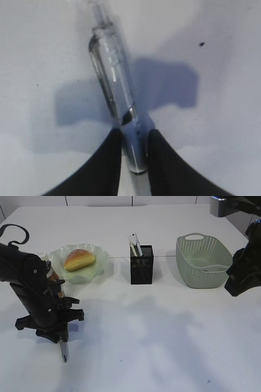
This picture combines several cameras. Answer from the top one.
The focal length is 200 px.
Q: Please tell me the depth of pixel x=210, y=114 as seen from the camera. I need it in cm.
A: Around 11.8 cm
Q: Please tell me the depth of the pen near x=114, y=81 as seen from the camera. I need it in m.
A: Around 0.103 m
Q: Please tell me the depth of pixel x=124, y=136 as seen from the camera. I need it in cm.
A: Around 11.3 cm
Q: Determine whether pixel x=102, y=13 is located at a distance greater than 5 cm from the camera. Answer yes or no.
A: Yes
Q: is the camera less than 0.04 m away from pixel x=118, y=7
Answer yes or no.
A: No
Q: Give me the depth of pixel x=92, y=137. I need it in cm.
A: Around 11.6 cm
